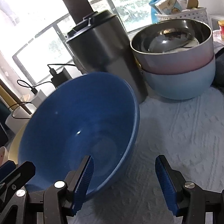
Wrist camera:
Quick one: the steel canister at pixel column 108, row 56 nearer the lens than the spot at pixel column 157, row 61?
No

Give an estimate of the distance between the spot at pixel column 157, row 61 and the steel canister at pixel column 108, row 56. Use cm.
6.8 cm

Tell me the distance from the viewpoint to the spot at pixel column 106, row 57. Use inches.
7.1 in

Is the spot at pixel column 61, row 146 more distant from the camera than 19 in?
No

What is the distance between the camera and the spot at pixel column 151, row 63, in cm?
15.7 cm

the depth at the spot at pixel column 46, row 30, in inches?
58.4 in

